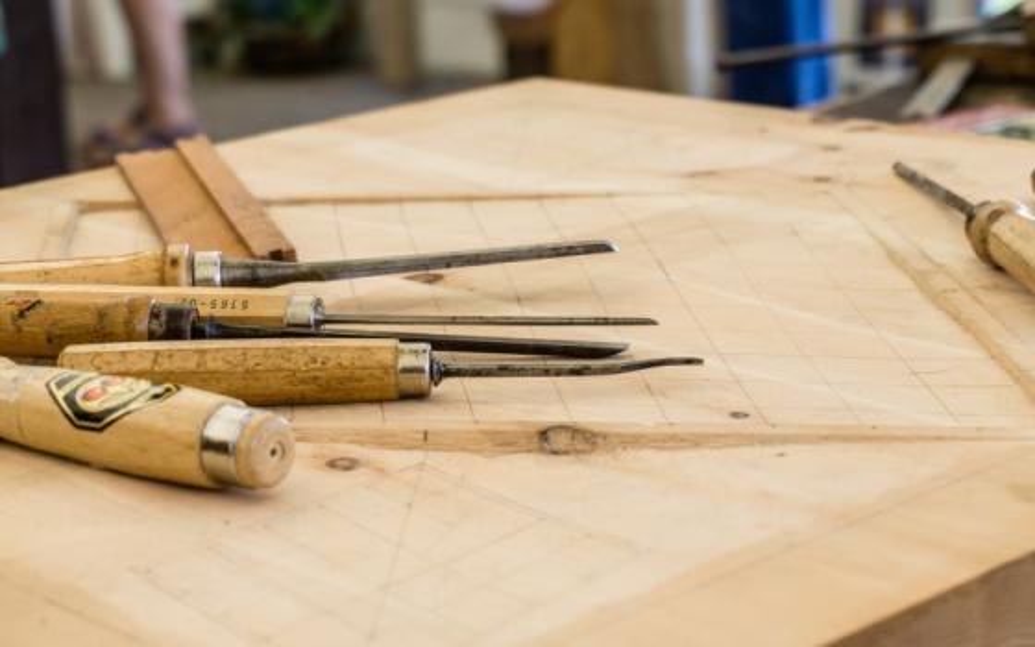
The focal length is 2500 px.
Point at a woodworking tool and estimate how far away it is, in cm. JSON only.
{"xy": [313, 366], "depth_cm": 89.2}
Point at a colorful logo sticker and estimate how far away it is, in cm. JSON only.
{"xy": [102, 398], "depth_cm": 84.5}
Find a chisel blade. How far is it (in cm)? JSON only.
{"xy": [427, 339], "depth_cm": 93.2}
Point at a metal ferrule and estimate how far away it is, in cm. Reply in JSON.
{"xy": [224, 442], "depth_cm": 81.2}
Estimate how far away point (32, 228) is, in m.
1.158
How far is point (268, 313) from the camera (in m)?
0.942
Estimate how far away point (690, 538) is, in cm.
79.9
